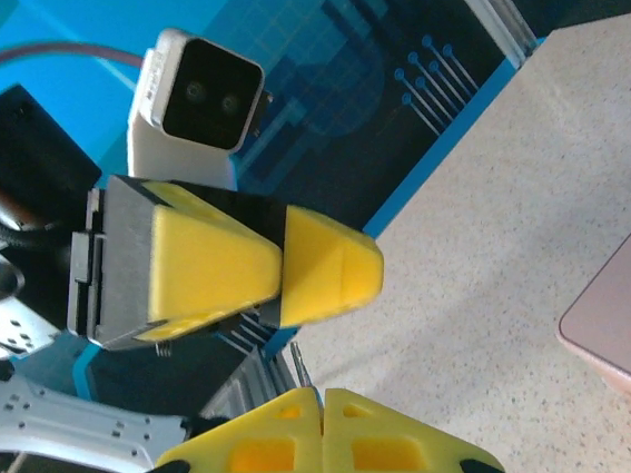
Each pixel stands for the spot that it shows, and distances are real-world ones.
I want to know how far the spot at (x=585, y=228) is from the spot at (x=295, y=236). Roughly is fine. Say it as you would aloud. Three hundred seventy millimetres.
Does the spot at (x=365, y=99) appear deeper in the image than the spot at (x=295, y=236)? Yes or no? Yes.
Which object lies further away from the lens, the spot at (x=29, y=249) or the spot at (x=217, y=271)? The spot at (x=29, y=249).
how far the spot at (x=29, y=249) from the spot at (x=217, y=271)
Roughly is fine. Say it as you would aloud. One hundred seventy-four millimetres.
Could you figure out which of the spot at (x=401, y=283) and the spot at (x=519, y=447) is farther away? The spot at (x=401, y=283).
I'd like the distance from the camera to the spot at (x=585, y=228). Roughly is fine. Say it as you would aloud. Four hundred thirty-eight millimetres.
